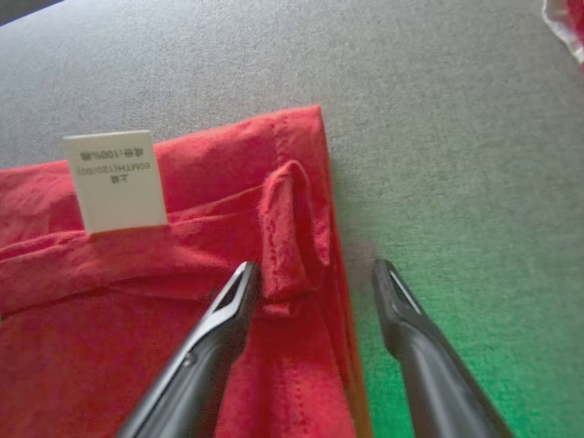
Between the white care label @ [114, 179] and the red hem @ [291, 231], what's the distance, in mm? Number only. 64
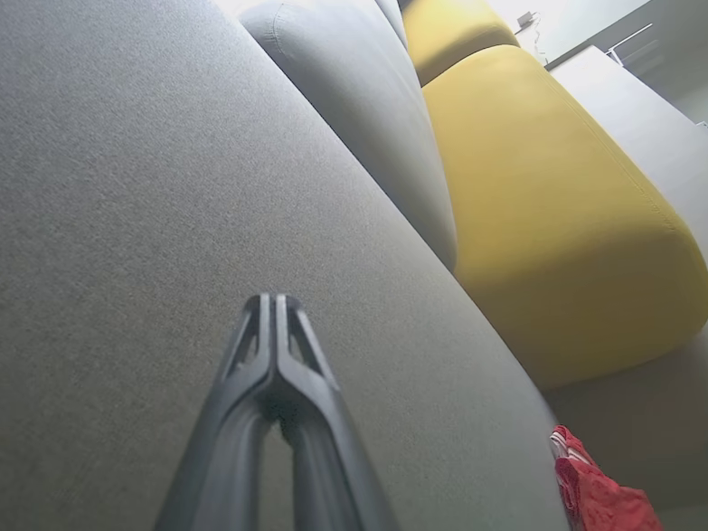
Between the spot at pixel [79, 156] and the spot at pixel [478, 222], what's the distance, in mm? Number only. 901
